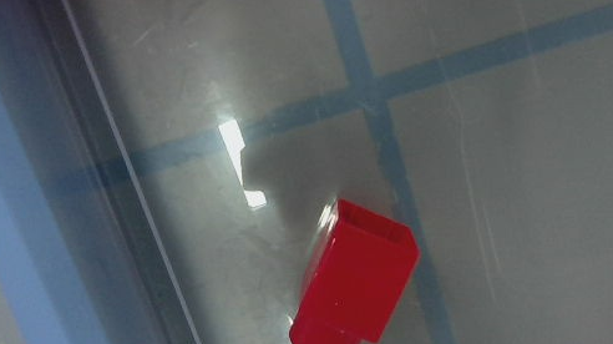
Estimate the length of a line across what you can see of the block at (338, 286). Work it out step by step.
Actual size ≈ 3.3 cm
Opposite edges: (307, 273), (393, 309)
Size in pixels = √((393 - 307)² + (309 - 273)²) = 93 px
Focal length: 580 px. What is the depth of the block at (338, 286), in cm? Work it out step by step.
Distance from the camera = focal length × actual size / size in pixels = 580 × 3.3 / 93 = 20.6 cm
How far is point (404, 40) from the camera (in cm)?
22.1
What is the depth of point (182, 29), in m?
0.218
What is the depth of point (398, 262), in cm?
20.1
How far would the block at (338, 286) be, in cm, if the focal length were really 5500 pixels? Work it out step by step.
Distance from the camera = focal length × actual size / size in pixels = 5500 × 3.3 / 93 = 195.2 cm
